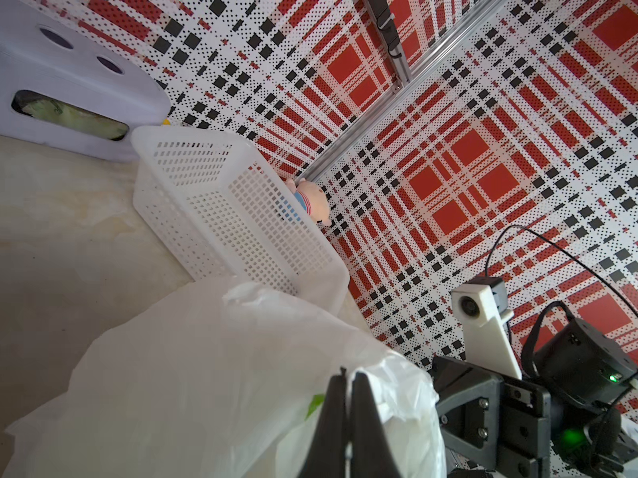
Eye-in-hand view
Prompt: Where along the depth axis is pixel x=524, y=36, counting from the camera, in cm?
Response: 62.0 cm

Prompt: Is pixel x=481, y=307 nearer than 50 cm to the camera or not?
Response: yep

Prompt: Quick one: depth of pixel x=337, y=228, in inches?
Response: 34.6 in

